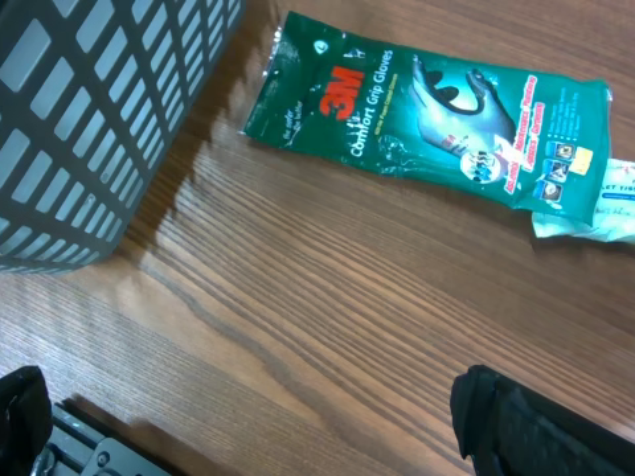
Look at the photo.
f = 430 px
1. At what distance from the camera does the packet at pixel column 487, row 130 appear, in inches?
~14.6 in
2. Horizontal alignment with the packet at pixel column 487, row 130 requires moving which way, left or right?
Right
